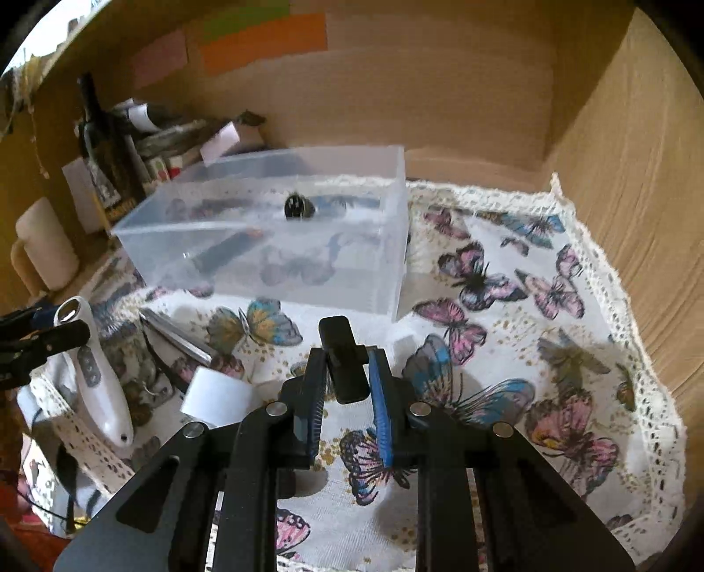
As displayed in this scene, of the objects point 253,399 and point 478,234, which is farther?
point 478,234

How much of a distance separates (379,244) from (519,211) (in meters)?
0.240

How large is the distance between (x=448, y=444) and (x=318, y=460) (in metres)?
0.090

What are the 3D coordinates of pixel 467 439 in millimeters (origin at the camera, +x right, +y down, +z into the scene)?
(36, 44, 65)

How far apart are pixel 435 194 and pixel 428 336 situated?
0.208 m

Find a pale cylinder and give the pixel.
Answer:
[46, 247]

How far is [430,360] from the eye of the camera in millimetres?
161

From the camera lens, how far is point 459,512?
0.126ft

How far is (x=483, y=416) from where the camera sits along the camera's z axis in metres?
0.117

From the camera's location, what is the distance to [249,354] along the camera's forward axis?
0.172 metres

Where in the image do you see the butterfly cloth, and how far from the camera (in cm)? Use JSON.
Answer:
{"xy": [506, 343], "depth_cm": 16.1}

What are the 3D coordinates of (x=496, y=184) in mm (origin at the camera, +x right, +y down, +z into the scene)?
(228, -161, 341)

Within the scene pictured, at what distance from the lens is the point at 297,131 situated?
0.354 metres

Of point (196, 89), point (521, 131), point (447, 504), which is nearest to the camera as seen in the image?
point (447, 504)

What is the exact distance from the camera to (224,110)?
337mm

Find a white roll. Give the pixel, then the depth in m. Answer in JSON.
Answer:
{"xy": [218, 398], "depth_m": 0.116}

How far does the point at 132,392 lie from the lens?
14.8 cm

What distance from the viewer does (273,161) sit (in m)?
0.280

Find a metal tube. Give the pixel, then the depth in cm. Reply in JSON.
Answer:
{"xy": [176, 337], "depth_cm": 17.4}

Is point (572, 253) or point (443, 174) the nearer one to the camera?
point (572, 253)

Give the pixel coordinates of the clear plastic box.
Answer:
[282, 238]

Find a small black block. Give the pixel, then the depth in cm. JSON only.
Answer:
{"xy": [343, 357], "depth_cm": 11.9}

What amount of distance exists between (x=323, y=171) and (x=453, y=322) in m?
0.232
